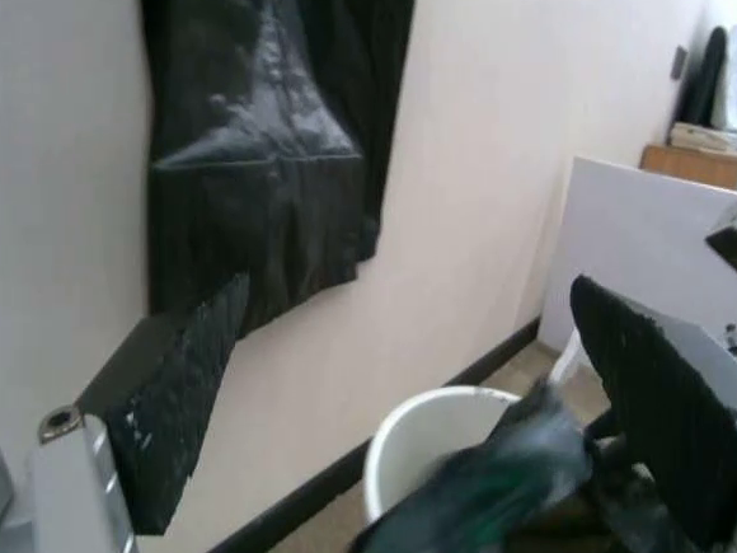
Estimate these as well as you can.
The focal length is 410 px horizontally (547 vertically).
**Question:** How much further from the lens than point (460, 314) is point (609, 174)? Roughly is fine.
**Answer:** 15 centimetres

**Question:** Find the distance between point (611, 19) and the camera. Roughly is fine.
**Answer:** 113 centimetres

**Question:** What's the camera depth reading for point (249, 532)? Roughly is fine.
**Answer:** 57 centimetres

**Question:** i need the depth for point (513, 97)
Roughly is fine.
**Answer:** 83 centimetres

**Question:** What's the camera depth reading for point (384, 265)? Roughly is fine.
**Answer:** 66 centimetres

**Question:** Estimate, in the real 3D scene, the distance from point (611, 19) to point (52, 112). Roughly is fine.
**Answer:** 130 centimetres

**Question:** the depth at point (52, 112)? Roughly is fine.
**Answer:** 32 centimetres

**Question:** Work out how far point (249, 532) is from point (384, 265). Roughly is fine.
**Answer:** 35 centimetres

